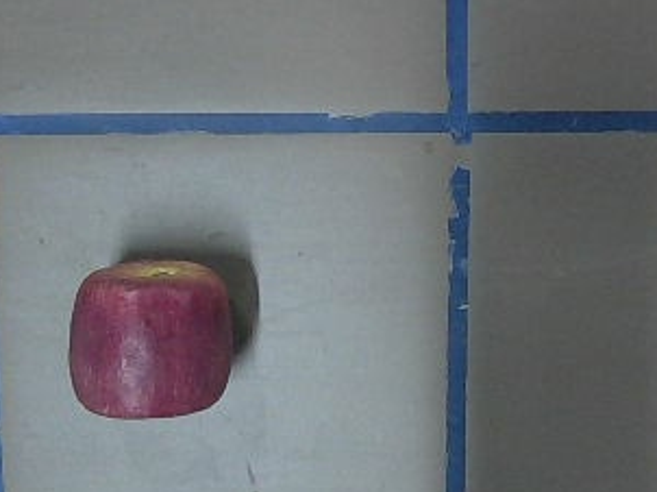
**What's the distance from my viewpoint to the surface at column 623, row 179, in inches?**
Roughly 19 inches.

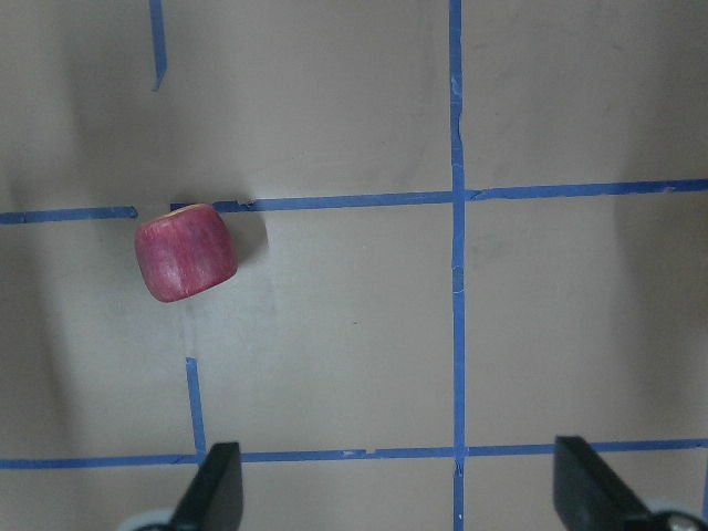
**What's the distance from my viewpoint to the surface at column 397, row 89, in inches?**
Roughly 17 inches.

